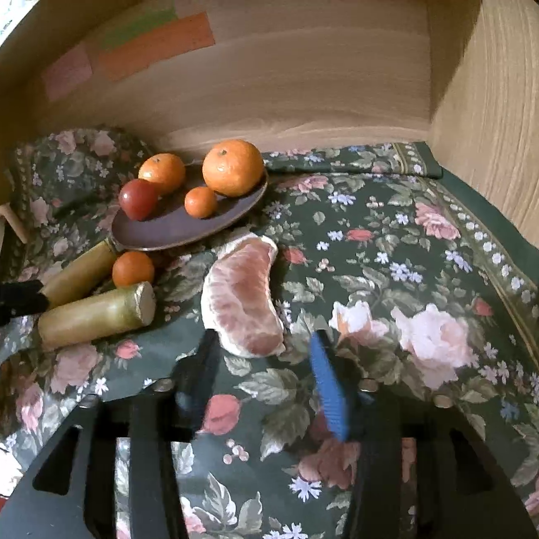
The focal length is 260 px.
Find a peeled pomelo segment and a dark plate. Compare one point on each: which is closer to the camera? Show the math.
Peeled pomelo segment: at (237, 306), depth ≈ 15.3 cm
Dark plate: at (171, 227), depth ≈ 26.2 cm
Depths: 15.3 < 26.2
Closer: peeled pomelo segment
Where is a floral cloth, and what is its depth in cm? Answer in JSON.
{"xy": [424, 287], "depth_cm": 15.5}
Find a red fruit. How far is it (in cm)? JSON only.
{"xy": [138, 197], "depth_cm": 25.6}
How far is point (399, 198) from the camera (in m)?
0.24
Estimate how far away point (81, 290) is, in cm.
20.4
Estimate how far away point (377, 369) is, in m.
0.12
